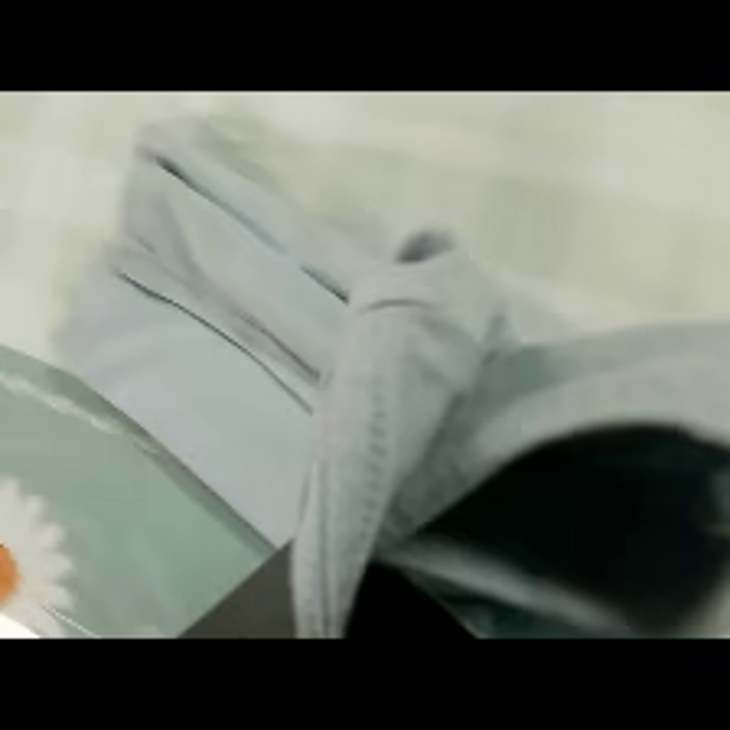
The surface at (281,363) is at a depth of 0.378m.
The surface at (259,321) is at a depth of 0.386m.
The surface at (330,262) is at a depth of 0.365m.
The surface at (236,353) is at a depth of 0.394m.
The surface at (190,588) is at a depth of 0.398m.
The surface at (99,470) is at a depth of 0.426m.
